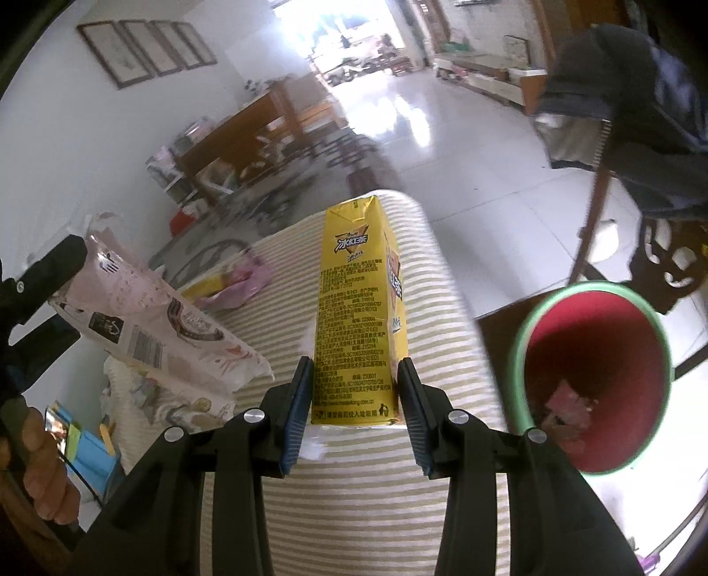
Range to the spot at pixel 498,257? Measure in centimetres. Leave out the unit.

107.5

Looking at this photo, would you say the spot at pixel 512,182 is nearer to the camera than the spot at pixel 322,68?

yes

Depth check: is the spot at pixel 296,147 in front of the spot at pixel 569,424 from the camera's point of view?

no

